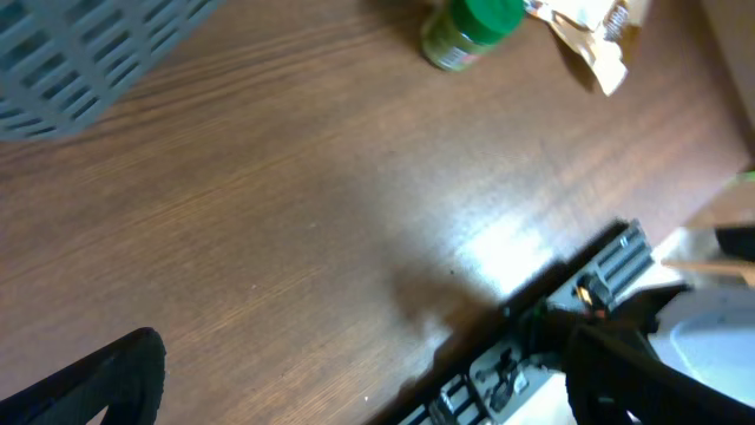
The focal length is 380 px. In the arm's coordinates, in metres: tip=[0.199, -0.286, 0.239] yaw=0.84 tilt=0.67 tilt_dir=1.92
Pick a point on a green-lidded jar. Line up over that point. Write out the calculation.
Green-lidded jar: pixel (465, 30)
Where the gripper would land: (273, 286)
Gap right in the image ≈ 0.149 m
Gap up in the image ≈ 0.229 m
Image right, in the arm's axes = (cos(yaw), sin(yaw)) = (cos(0.84), sin(0.84)) = (0.667, 0.745)
Image up, in the arm's axes = (-sin(yaw), cos(yaw)) = (-0.745, 0.667)
Move = gap right × image right + gap up × image up = 0.149 × (0.667, 0.745) + 0.229 × (-0.745, 0.667) = (-0.071, 0.264) m
Target = tip + move = (0.199, -0.286) + (-0.071, 0.264) = (0.128, -0.022) m
Distance to move = √((-0.071)² + 0.264²) = 0.273 m
Already lined up (within 0.02 m)? 0.273 ≥ 0.02, so no
